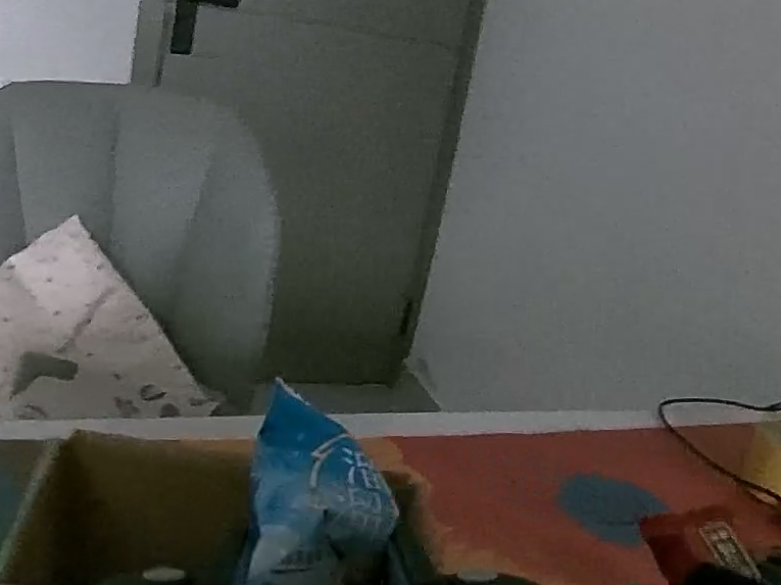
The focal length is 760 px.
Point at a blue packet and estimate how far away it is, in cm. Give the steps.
Position in the image: (321, 505)
Edges: (251, 495), (396, 523)
Size in pixels = √((396 - 251)² + (523 - 495)²) = 148 px
Actual size ≈ 3.0 cm
Distance from the camera = focal length × actual size / size in pixels = 760 × 3.0 / 148 = 15.4 cm
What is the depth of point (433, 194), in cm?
213.0
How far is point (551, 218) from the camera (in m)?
1.63
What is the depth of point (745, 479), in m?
0.58
